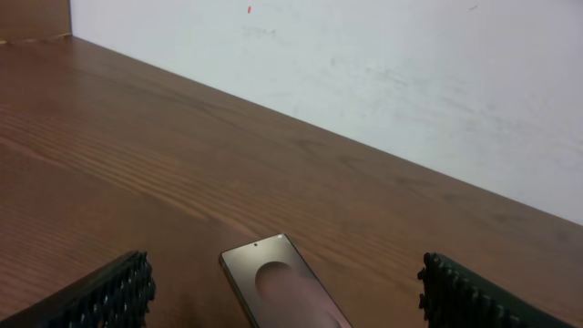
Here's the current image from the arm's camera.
How far should the hand move laterally to line up with the phone at x=286, y=301 in cm?
0.6 cm left, approximately.
Is the phone at x=286, y=301 beyond where the jaws end up after a 20 cm advance along their pointing direction? True or false?
false
